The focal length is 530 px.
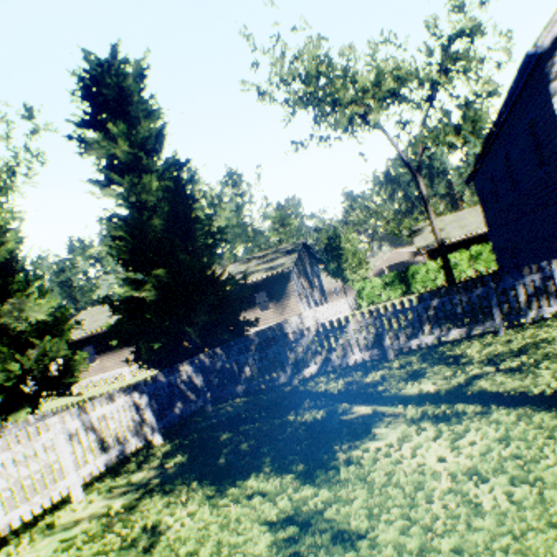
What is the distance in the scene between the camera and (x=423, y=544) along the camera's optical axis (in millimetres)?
3818

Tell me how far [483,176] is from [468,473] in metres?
24.6

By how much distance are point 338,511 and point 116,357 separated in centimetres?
3997

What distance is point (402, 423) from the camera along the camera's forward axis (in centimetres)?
724

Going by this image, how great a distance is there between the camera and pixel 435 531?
386 centimetres

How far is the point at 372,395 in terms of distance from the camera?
958 centimetres

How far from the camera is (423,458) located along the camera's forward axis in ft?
18.6

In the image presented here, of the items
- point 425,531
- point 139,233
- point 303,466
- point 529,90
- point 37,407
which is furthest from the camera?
point 37,407

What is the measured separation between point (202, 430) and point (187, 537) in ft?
19.5

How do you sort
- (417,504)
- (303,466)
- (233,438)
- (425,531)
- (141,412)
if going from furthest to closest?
(141,412) → (233,438) → (303,466) → (417,504) → (425,531)

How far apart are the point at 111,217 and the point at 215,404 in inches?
303

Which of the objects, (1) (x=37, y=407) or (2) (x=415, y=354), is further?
(1) (x=37, y=407)

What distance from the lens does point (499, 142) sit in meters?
20.1

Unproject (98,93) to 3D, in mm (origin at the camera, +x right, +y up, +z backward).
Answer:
(-5755, 5898, -18367)

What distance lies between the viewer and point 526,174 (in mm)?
17053

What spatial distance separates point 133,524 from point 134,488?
2.02 metres

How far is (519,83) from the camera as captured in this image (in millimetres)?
13853

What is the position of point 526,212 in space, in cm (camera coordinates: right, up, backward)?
(896, 231, -1864)

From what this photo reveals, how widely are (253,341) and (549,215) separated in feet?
33.6

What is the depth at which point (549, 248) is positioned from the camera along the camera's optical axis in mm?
16569

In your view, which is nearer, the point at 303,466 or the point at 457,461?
the point at 457,461

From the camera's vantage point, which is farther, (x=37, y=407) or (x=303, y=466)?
(x=37, y=407)

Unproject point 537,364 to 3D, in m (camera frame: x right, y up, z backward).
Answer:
(4.14, -1.38, -8.01)
